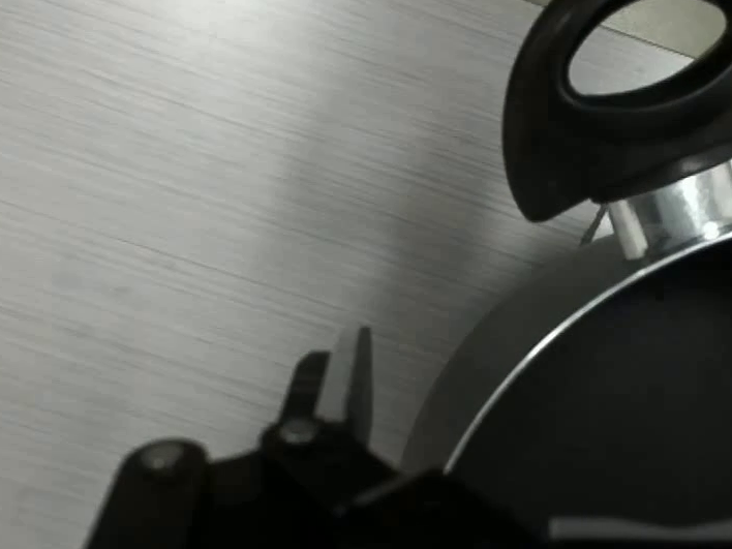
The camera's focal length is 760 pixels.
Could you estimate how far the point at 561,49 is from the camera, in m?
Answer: 0.175
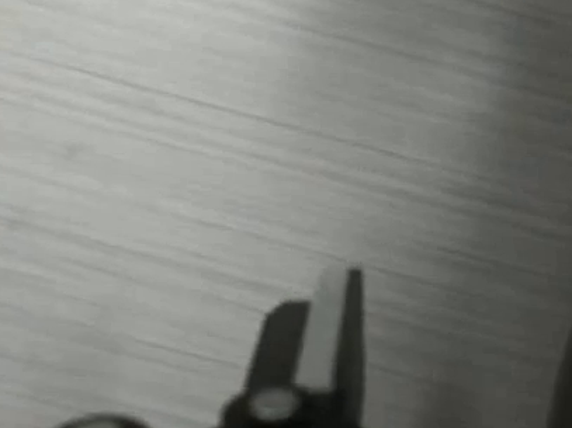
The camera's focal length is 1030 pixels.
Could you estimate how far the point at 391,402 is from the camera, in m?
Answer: 0.257
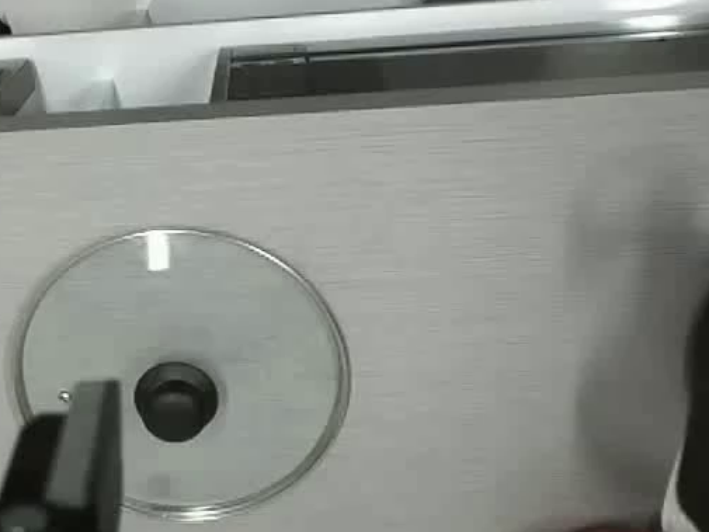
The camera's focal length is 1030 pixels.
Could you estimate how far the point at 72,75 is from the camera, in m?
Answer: 1.136
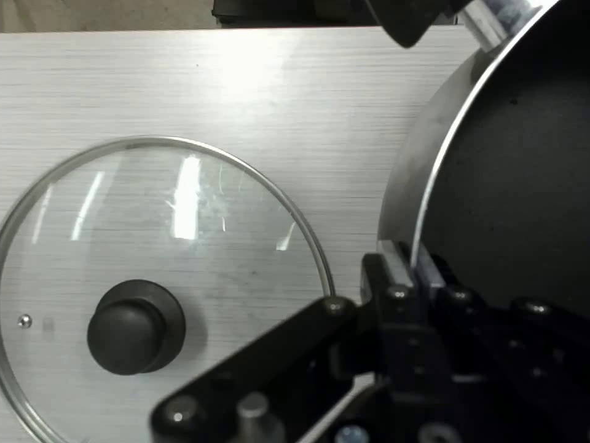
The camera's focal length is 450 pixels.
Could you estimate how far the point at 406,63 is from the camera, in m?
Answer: 0.296
